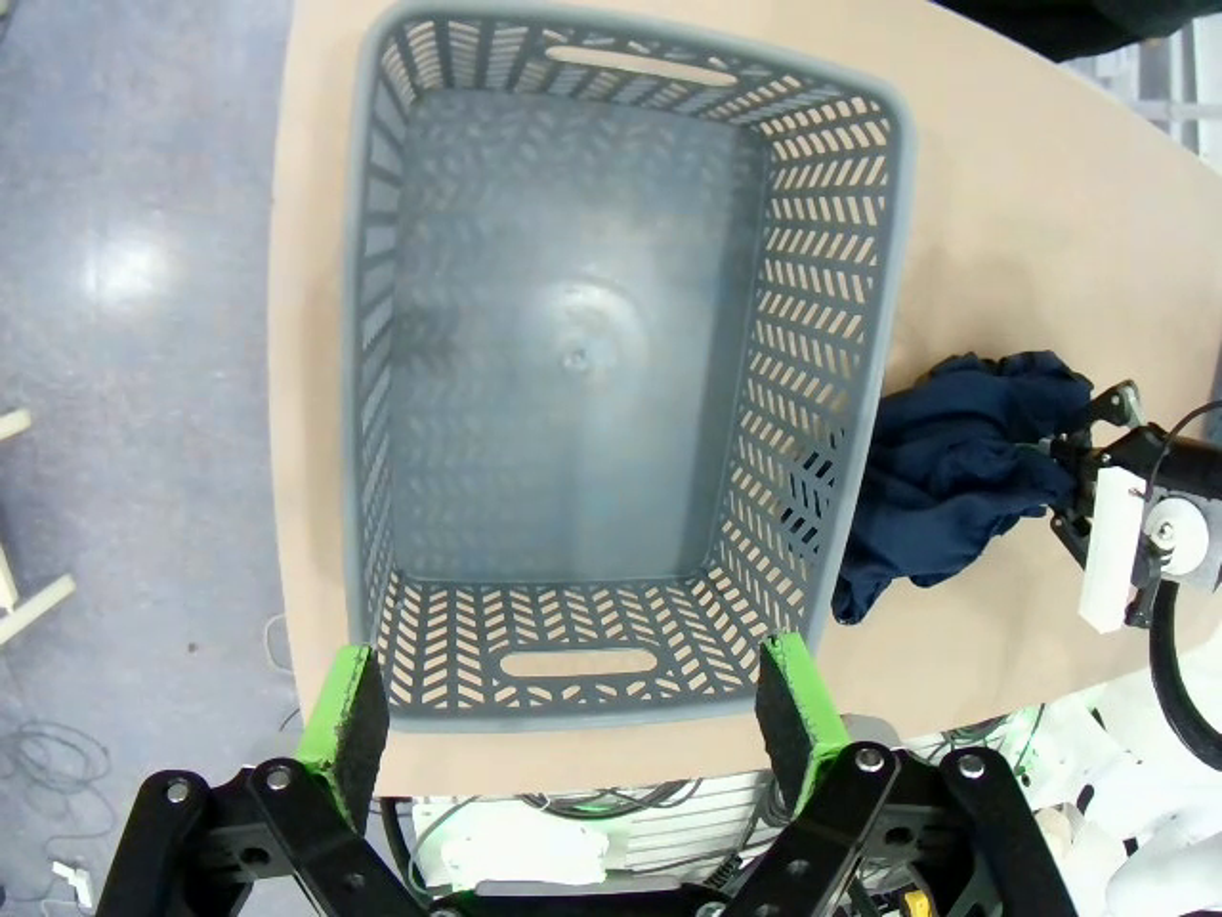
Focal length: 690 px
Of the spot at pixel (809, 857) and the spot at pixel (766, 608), the spot at pixel (766, 608) is lower.
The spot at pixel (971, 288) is 0 cm above the table.
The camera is 37 cm above the table.
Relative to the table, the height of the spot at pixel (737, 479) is 2 cm.
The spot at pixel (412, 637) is 6 cm above the table.
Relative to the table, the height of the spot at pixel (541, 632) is 6 cm.
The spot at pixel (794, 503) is 8 cm above the table.
